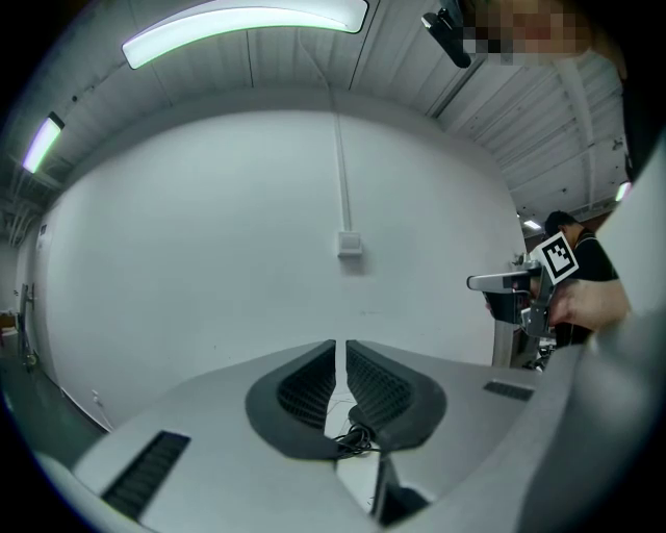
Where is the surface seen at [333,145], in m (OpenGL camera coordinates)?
(-0.010, 0.605, -0.676)

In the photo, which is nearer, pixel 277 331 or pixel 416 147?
pixel 277 331

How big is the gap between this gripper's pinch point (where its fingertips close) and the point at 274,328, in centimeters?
48.9

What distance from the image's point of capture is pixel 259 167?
58.7cm

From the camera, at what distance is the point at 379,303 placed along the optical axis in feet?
1.97

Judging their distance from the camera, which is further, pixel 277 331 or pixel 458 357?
pixel 458 357

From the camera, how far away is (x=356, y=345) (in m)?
0.10

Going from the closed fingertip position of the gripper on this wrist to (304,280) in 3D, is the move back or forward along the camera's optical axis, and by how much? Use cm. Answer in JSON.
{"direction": "forward", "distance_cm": 44.7}

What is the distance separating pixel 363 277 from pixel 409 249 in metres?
0.26

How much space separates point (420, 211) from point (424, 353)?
26.91 inches

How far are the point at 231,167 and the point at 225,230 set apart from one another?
31.5cm

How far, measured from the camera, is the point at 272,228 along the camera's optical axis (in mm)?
561

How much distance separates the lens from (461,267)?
2.382 ft

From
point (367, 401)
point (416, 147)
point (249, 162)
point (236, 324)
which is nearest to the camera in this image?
point (367, 401)

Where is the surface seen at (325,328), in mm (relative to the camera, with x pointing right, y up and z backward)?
(-37, -229, -546)

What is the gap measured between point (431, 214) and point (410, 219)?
154mm

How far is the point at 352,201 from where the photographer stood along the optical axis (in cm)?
64.3

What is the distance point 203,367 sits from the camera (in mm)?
427

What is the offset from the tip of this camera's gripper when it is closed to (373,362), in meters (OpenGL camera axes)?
(0.013, -0.001, 0.032)

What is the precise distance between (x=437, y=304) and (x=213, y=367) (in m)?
0.98

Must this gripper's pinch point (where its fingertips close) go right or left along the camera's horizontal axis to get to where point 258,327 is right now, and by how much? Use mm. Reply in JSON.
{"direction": "left", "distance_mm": 279}

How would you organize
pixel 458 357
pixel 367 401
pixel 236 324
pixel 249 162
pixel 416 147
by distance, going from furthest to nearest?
pixel 416 147
pixel 458 357
pixel 249 162
pixel 236 324
pixel 367 401

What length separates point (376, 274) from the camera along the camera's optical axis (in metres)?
0.62

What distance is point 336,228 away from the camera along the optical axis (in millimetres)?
610

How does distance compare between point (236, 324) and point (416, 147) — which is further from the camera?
point (416, 147)

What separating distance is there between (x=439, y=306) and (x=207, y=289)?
0.99 m

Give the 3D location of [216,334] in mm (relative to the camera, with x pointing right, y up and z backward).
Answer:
(-431, -252, -464)
